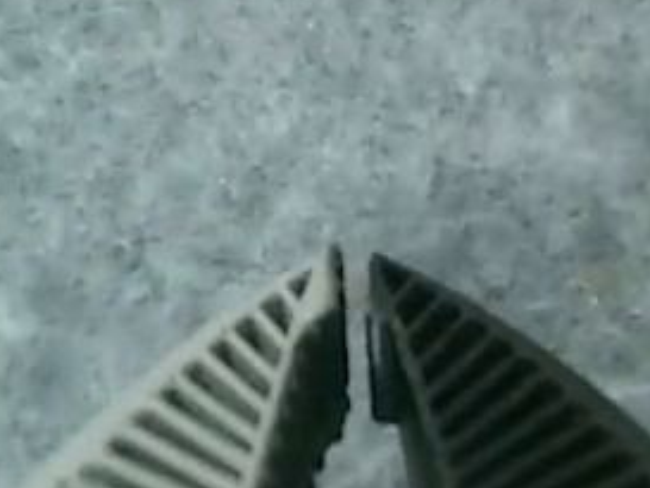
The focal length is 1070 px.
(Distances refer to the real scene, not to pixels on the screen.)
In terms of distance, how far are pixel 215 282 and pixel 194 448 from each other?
0.05m

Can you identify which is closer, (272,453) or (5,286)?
(272,453)

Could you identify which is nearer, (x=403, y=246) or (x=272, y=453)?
(x=272, y=453)

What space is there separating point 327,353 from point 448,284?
35 mm

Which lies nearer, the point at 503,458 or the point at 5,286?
the point at 503,458

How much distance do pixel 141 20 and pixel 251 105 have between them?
18mm

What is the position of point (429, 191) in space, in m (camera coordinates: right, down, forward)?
(0.014, -0.007, 0.146)

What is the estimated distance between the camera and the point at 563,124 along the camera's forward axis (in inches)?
5.76

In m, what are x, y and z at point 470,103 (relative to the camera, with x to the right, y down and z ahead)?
(0.020, -0.019, 0.146)

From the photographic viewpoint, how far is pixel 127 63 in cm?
14.6

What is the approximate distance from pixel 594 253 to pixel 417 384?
5.1 cm

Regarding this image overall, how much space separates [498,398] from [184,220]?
5.9 cm

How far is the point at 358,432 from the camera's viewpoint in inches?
5.72

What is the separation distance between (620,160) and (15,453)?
0.09 m

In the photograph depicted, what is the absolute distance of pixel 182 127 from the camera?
14.6cm

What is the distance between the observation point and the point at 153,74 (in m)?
0.15

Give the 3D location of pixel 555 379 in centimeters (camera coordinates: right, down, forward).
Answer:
(2.2, 1.3, 10.0)

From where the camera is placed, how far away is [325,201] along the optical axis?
0.480ft

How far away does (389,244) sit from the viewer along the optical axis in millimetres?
146

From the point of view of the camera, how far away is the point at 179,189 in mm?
146

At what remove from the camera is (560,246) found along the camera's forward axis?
14.6cm
